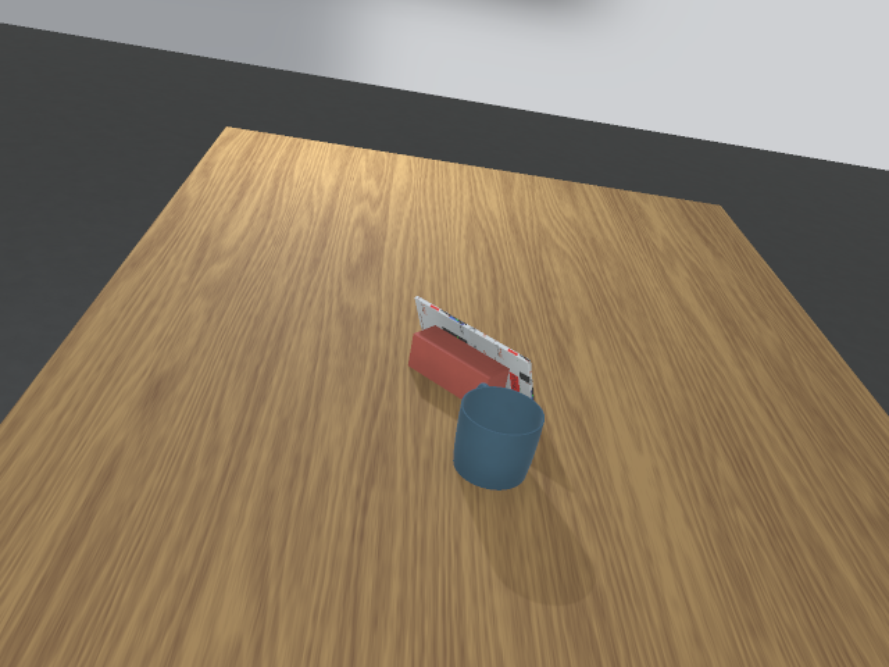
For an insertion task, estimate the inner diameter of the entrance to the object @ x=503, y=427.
8.3 cm
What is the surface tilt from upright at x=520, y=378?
25°
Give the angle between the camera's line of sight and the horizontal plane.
29°
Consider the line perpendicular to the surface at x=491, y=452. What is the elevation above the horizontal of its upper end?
2°
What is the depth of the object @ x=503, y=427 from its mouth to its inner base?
6.8 cm
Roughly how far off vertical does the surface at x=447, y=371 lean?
0°
